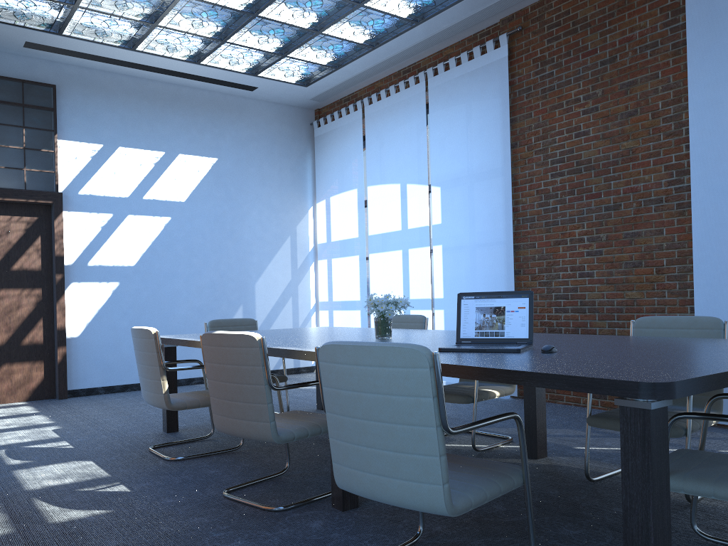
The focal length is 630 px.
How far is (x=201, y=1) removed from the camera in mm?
6116

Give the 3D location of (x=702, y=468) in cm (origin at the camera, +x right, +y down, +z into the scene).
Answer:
(127, 63, 235)

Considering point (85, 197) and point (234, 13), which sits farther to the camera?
point (85, 197)

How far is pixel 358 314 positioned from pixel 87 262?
351 centimetres

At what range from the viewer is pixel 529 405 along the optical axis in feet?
13.6

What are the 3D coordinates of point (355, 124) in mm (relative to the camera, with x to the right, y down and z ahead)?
(-122, -2397, 8674)

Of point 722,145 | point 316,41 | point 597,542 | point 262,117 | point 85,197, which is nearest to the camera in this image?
point 597,542

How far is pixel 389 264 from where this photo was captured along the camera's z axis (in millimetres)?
8122

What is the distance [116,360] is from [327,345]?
6351 millimetres

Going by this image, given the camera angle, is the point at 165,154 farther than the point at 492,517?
Yes

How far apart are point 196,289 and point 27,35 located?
3477mm

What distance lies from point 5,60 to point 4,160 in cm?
115

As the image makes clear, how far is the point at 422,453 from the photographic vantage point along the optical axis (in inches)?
80.1

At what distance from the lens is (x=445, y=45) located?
7306 millimetres

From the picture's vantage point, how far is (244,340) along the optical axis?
10.4 ft

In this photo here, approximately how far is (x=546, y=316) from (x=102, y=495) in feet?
14.3

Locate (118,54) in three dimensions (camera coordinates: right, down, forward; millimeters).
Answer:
(-2854, -2833, 7320)

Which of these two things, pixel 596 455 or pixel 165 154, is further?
pixel 165 154

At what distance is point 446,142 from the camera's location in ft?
23.8

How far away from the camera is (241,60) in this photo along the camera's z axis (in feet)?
25.1

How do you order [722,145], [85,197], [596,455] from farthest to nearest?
[85,197], [722,145], [596,455]

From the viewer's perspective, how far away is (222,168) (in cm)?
873

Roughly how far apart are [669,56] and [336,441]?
15.3ft
